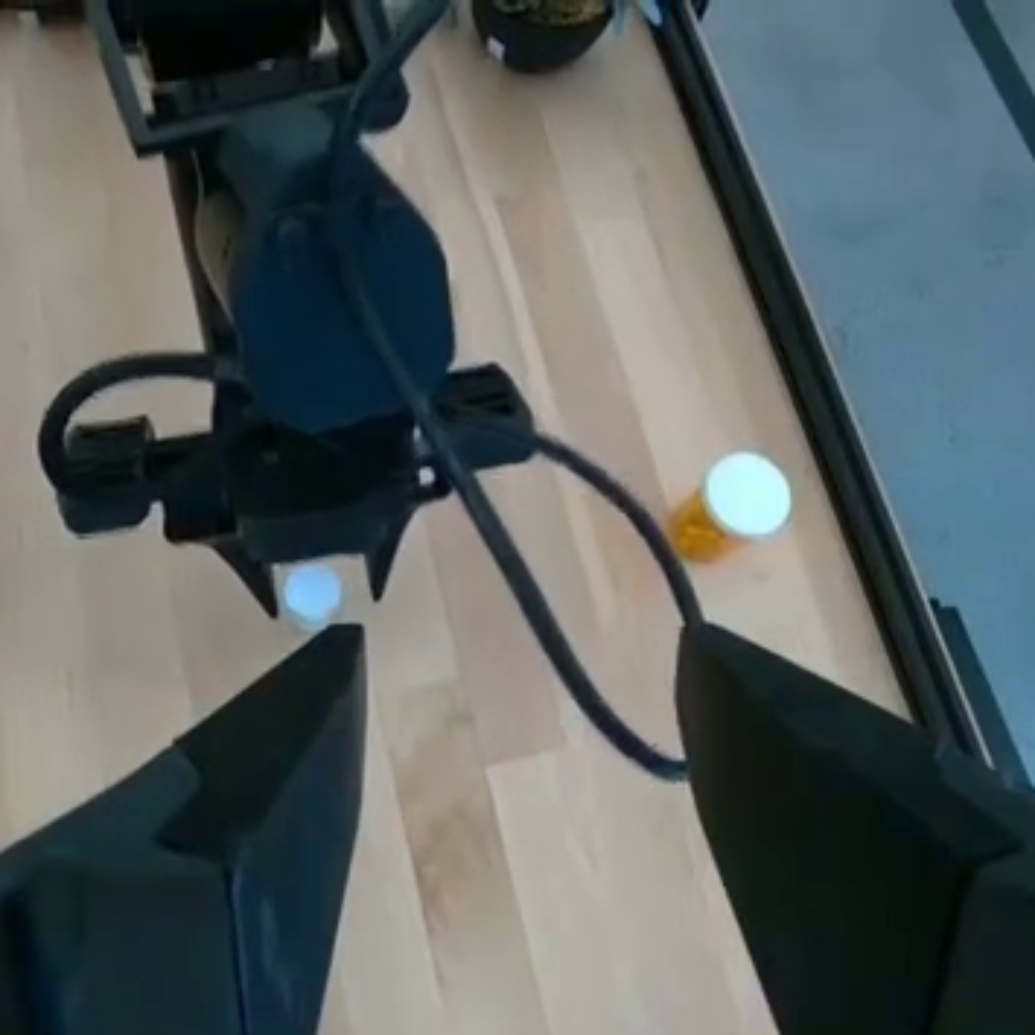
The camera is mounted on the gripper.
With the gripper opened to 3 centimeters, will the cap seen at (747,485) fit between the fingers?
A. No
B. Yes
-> A
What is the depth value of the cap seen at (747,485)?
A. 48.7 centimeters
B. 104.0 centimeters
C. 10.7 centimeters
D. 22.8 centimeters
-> A
